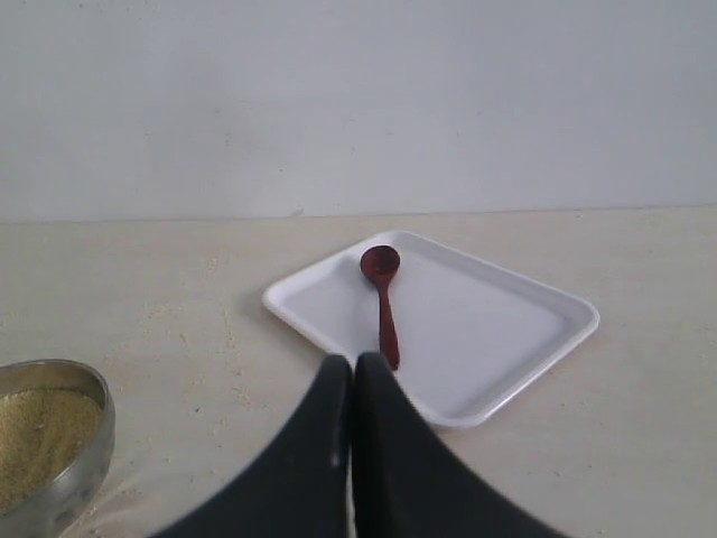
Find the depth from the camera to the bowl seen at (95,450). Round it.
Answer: Roughly 31 cm.
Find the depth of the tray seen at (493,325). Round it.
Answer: Roughly 47 cm.
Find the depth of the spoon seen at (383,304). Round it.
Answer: Roughly 50 cm.
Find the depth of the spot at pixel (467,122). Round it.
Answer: Roughly 63 cm.
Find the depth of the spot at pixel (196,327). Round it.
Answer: Roughly 52 cm.
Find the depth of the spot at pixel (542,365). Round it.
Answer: Roughly 41 cm.
